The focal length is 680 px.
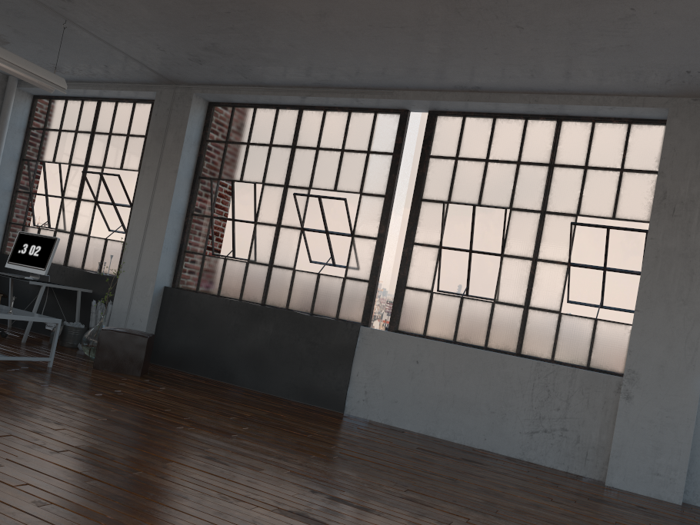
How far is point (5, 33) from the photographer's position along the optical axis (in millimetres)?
7315

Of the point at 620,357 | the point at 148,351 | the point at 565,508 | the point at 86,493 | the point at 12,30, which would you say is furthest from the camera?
the point at 12,30

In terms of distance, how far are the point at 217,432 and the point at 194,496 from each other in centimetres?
155

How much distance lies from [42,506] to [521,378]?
4436 millimetres

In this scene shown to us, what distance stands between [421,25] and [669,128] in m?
2.27

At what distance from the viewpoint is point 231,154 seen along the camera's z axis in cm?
798

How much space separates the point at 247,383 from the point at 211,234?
1.87 metres

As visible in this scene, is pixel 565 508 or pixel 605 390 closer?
pixel 565 508

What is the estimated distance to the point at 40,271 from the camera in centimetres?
796

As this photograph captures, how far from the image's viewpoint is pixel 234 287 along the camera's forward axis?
7.69 metres

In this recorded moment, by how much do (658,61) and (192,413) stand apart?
441 cm

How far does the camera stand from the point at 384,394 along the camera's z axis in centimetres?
663

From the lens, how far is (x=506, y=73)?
5931mm

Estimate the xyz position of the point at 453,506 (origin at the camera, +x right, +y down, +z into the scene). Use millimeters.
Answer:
(599, 1413, 3930)

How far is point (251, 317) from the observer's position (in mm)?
7353

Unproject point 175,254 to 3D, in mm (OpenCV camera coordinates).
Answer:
(-2059, -91, 8012)

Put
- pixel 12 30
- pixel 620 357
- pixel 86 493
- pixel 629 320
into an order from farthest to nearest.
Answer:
pixel 629 320, pixel 12 30, pixel 620 357, pixel 86 493

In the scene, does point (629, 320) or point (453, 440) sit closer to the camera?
point (453, 440)

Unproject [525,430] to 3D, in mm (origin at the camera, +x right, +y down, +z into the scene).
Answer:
(1556, 1486, 6042)

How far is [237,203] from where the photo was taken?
776cm

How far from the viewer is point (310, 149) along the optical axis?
755cm

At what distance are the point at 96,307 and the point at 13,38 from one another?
317 cm

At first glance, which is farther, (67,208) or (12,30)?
(67,208)
